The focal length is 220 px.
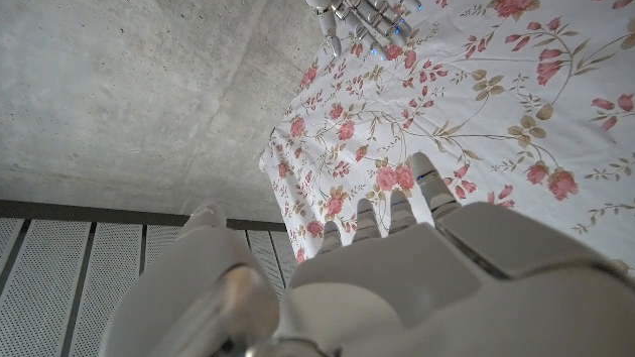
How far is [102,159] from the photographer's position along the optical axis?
0.92 m

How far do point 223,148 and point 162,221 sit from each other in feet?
1.64

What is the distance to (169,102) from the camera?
887mm

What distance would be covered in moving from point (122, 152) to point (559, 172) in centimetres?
132.4

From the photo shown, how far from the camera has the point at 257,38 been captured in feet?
2.87

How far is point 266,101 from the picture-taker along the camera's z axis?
1.04 m

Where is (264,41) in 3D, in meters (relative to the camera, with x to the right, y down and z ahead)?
(-0.208, -0.488, 0.889)

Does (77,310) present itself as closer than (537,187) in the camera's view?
No

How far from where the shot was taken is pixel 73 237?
0.92m

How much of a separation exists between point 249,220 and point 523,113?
146.9cm

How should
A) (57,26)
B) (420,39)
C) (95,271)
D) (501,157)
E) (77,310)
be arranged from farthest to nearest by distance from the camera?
(95,271) → (77,310) → (57,26) → (420,39) → (501,157)

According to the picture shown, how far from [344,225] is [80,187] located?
1.16 m

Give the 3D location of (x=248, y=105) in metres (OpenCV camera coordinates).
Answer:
(-0.314, -0.302, 1.021)

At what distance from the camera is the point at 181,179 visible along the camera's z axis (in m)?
1.12

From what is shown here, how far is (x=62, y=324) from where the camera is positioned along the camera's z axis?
73.8cm

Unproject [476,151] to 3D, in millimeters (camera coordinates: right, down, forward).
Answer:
(290, -44, 413)

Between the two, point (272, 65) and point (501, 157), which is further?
point (272, 65)

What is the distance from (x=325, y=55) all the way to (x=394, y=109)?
415 mm

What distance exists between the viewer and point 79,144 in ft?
2.80

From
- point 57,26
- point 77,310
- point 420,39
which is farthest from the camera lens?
point 77,310

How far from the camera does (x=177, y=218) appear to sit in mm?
1231

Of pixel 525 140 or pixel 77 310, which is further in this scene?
pixel 77 310

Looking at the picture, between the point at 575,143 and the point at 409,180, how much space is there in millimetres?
240
